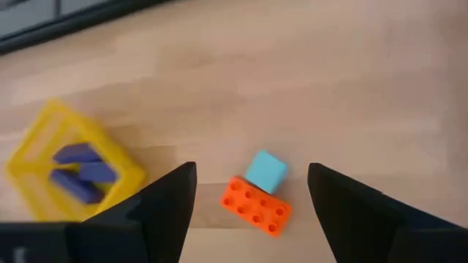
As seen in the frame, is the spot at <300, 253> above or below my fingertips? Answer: In the frame, the spot at <300, 253> is below the fingertips.
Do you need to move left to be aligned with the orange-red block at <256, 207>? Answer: no
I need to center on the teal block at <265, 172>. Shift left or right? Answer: I'm going with right.
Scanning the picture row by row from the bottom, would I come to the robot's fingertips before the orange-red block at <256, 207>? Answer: No.
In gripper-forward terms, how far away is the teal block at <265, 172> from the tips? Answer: 9.5 cm forward.
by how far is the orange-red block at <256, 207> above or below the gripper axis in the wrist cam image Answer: Offset is 9.3 cm down.
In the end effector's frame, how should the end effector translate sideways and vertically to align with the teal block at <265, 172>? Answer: Go 1.9 cm right and 5.8 cm down.
